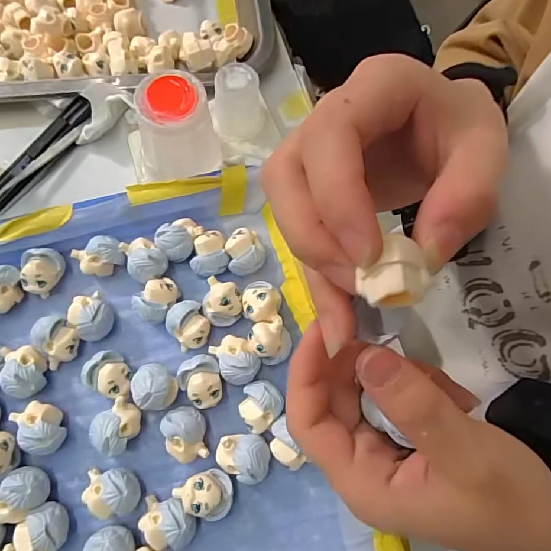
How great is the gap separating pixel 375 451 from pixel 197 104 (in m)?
0.192

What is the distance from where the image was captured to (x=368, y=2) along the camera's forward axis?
1.766 ft

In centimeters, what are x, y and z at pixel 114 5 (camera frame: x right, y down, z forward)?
(-12.3, -20.3, 32.0)

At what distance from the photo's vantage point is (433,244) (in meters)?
0.129

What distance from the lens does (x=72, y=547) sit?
0.214 metres

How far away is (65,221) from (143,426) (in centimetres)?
12.9

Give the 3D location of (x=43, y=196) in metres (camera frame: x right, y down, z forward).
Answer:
(-0.160, -0.054, 0.285)

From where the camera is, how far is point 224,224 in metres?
0.282

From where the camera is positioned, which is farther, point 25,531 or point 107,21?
point 107,21

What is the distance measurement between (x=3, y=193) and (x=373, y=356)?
26.8 cm

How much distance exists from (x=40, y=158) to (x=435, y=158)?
0.850ft

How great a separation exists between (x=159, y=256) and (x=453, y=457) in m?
0.182

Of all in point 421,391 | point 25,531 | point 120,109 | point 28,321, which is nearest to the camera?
point 421,391

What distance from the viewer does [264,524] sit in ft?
0.735

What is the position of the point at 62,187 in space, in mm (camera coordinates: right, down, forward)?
(-149, -60, 289)

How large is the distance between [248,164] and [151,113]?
70 millimetres

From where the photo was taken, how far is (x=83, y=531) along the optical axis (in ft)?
0.714

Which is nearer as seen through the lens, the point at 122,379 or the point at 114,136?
the point at 122,379

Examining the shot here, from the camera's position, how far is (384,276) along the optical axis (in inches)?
4.85

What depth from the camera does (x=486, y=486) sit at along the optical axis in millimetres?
140

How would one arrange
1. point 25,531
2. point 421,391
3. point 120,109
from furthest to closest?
point 120,109
point 25,531
point 421,391

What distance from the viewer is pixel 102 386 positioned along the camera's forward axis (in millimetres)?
222

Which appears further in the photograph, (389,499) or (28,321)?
(28,321)
